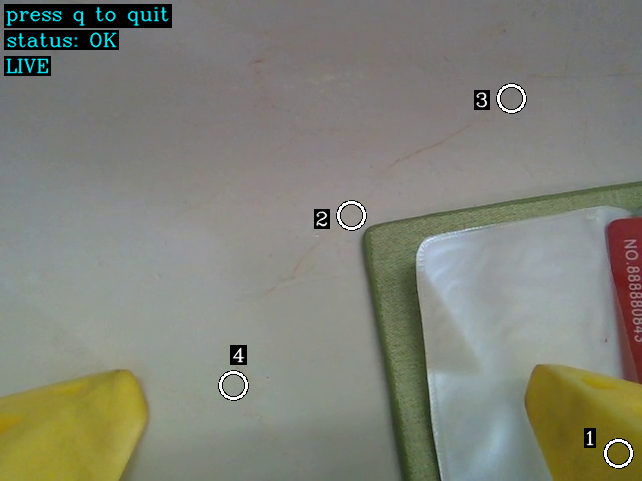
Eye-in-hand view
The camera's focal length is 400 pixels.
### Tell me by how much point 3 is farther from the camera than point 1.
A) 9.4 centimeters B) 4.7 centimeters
B

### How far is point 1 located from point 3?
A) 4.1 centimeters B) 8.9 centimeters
B

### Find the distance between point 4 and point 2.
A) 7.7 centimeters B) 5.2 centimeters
B

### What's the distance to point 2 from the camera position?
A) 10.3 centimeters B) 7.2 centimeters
A

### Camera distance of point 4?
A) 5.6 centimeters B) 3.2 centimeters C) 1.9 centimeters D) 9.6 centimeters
D

